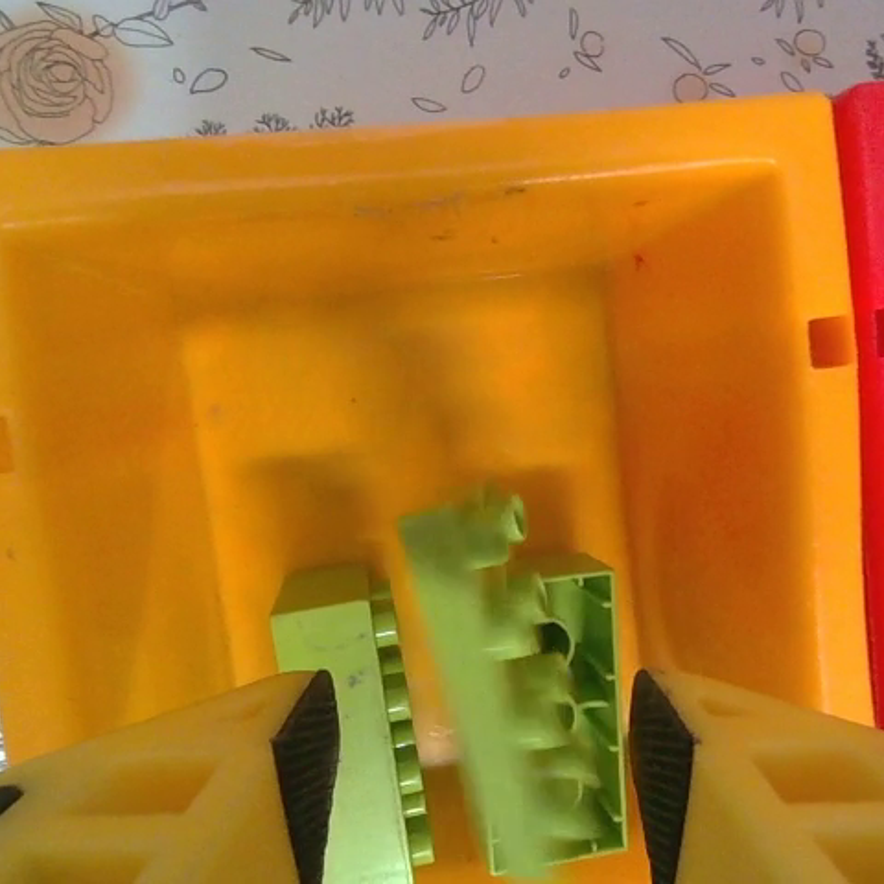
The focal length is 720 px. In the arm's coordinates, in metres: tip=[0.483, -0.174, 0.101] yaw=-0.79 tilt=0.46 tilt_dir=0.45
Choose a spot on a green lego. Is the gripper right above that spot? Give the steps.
Green lego: at (523, 639)
Going straight down, the gripper lands at: (445, 617)
Offset right in the image ~ 0.015 m
Offset up in the image ~ -0.003 m
Image right, in the arm's axes = (cos(yaw), sin(yaw)) = (cos(-0.79), sin(-0.79)) = (0.704, -0.710)
Image up, in the arm's axes = (-sin(yaw), cos(yaw)) = (0.710, 0.704)
Move = offset right * image right + offset up * image up = 0.015 * (0.704, -0.710) + (-0.003) * (0.710, 0.704) = (0.008, -0.013) m
Target = tip + move = (0.483, -0.174) + (0.008, -0.013) = (0.491, -0.187) m
Distance to move = sqrt(0.008**2 + (-0.013)**2) = 0.015 m
Lined up (within 0.02 m)? 0.015 < 0.02, so yes
